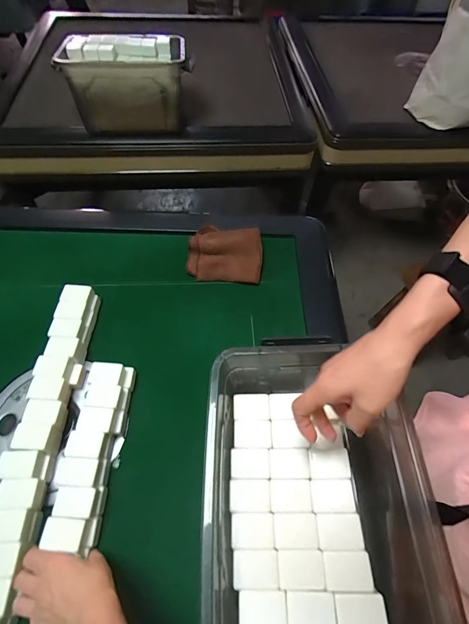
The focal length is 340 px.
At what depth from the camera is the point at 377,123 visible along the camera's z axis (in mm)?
1073

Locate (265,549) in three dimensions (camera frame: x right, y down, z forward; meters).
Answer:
(0.035, 0.268, 0.381)

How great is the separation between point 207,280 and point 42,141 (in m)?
0.645

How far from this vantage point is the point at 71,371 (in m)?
0.543

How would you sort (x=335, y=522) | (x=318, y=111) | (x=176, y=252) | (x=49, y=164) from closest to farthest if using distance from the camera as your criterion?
(x=335, y=522)
(x=176, y=252)
(x=49, y=164)
(x=318, y=111)

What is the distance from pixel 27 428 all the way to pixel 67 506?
5.01 inches

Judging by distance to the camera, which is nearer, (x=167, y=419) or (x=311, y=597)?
(x=311, y=597)

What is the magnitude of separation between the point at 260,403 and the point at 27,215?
2.215 feet

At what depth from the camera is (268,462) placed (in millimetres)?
432

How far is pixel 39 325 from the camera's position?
691mm

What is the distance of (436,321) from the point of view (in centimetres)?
29.0

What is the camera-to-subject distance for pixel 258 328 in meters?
0.683

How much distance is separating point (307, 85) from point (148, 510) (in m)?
1.316

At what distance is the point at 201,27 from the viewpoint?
4.842 feet

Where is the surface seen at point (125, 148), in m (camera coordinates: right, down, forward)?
(-0.308, -0.460, 0.953)

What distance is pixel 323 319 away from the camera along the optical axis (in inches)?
28.17

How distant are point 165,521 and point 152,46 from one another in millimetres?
1094

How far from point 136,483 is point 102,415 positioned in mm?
116

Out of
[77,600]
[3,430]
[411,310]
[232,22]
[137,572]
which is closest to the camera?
[411,310]

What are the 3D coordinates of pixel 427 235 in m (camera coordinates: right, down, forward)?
(1.080, -0.429, 1.888)

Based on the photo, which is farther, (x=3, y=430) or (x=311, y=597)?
(x=3, y=430)

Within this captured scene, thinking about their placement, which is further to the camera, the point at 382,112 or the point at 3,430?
the point at 382,112

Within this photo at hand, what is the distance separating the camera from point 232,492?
41.1cm
